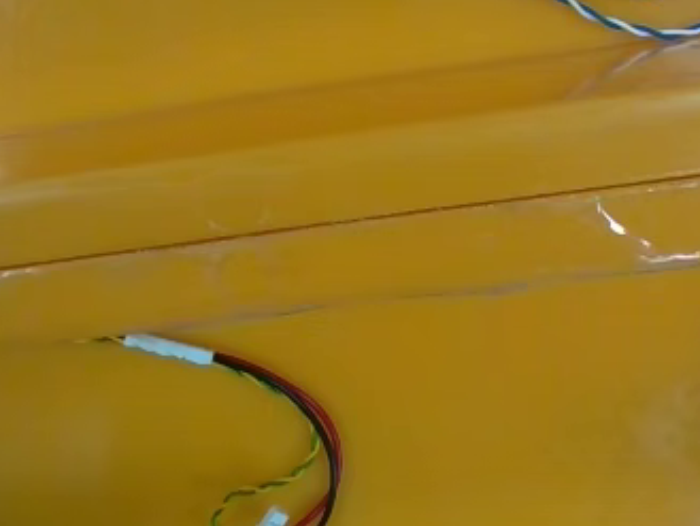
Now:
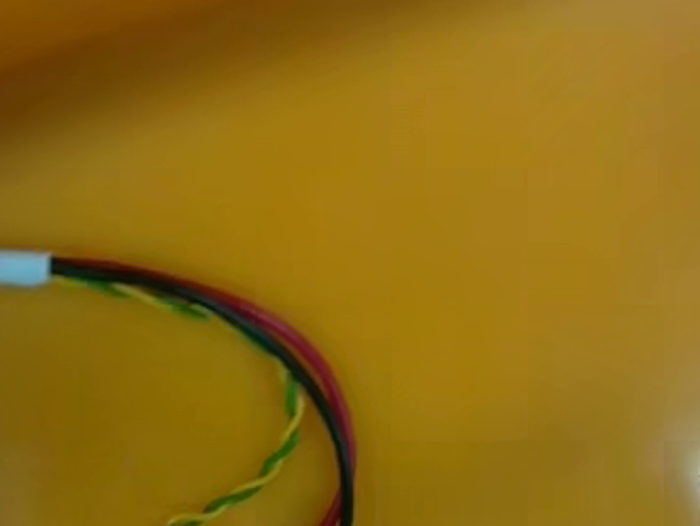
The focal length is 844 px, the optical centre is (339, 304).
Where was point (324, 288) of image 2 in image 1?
[340, 393]
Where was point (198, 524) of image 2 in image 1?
[255, 493]
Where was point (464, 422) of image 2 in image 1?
[398, 472]
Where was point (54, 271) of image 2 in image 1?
[214, 360]
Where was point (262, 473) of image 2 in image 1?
[292, 475]
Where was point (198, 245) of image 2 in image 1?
[284, 362]
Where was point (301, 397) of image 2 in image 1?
[318, 442]
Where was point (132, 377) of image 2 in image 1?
[239, 415]
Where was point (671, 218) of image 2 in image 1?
[520, 395]
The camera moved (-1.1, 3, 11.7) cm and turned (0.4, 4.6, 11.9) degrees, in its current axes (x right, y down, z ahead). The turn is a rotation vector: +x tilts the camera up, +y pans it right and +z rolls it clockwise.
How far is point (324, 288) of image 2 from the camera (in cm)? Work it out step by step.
Same point in image 1: (340, 393)
Lens distortion: small
Corrected for the turn = (340, 393) rotated by (-0.4, -4.6, -11.9) degrees = (292, 404)
Shift in y = 404 - 288 = 116 px
Pixels from centre = 404 - 304 = 100 px
Depth = (focal length * move down - pixels from centre * move ahead) / shift = (844 * 3 - 100 * 11.7) / 116 = (2532 - 1170) / 116 = 1362 / 116 = 11.7 cm
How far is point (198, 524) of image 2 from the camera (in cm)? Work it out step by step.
Same point in image 1: (255, 493)
Lens distortion: small
Corrected for the turn = (255, 493) rotated by (-0.4, -4.6, -11.9) degrees = (228, 521)
Shift in x = 228 - 198 = 30 px
Pixels from centre = 228 - 339 = -111 px
Depth = (focal length * move right - pixels from centre * move ahead) / shift = (844 * (-1.1) - (-111) * 11.7) / 30 = (-928.4 - (-1298.7)) / 30 = 370.3 / 30 = 12.3 cm
